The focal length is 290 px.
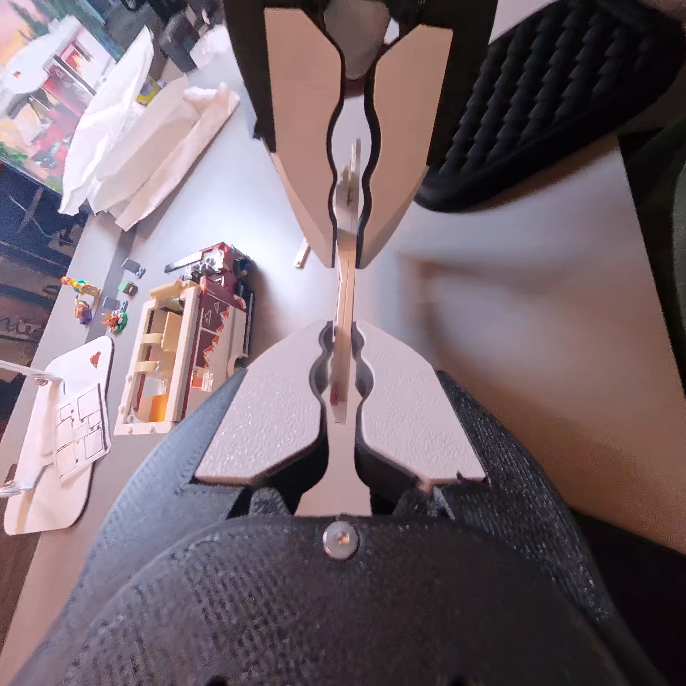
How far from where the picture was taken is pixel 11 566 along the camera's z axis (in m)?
0.335

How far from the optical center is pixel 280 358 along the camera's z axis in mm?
101

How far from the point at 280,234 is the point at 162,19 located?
12.844 feet

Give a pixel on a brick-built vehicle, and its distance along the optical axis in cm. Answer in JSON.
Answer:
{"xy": [193, 345], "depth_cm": 22.1}

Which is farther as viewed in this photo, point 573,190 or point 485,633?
point 573,190

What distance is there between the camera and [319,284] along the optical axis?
0.264 meters

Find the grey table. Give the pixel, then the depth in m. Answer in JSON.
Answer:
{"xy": [230, 208], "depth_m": 0.360}

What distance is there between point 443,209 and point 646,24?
156mm

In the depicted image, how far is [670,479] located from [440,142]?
0.619 feet

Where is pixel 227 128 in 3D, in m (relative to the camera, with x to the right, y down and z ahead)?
(-0.168, -0.314, 0.421)

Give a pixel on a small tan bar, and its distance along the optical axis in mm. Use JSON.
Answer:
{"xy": [301, 255], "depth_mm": 280}

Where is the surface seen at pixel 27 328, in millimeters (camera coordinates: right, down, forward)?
(-1818, -81, 1660)

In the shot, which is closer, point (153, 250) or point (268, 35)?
point (268, 35)

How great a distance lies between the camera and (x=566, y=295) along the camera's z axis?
0.178m

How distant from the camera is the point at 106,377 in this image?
36.2 cm

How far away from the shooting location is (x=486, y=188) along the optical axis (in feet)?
0.691

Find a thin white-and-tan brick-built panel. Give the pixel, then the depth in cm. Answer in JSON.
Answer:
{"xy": [344, 297], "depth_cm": 13.4}

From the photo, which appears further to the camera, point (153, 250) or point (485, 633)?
point (153, 250)

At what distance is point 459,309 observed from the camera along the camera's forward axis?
0.203 metres

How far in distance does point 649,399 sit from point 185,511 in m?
0.210

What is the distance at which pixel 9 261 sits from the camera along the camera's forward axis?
1.495 metres
